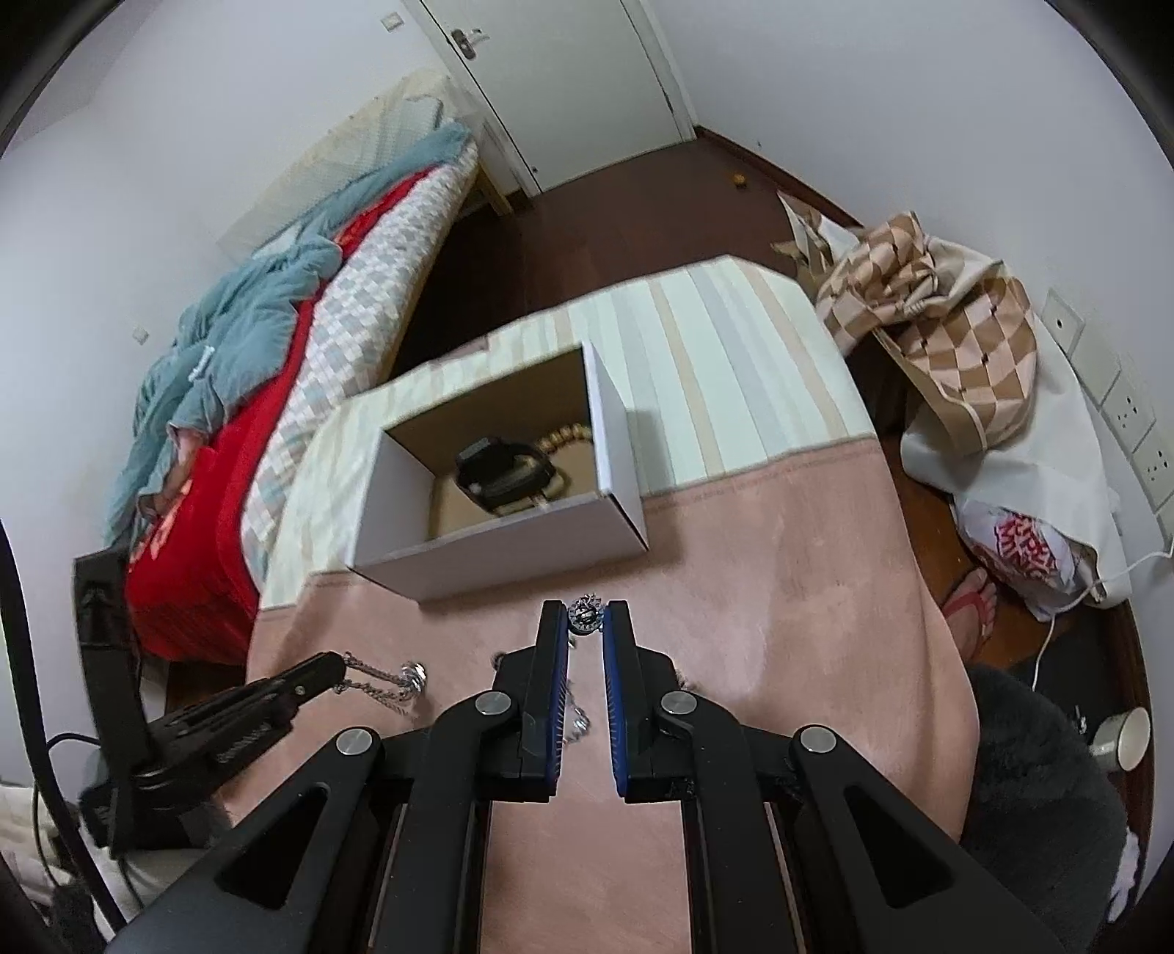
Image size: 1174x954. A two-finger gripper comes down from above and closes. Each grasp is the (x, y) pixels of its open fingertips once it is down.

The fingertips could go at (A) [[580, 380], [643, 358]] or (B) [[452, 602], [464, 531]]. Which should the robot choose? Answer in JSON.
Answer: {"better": "B", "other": "finger_hits_object"}

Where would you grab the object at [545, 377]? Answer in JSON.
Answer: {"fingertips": [[581, 492], [668, 509]]}

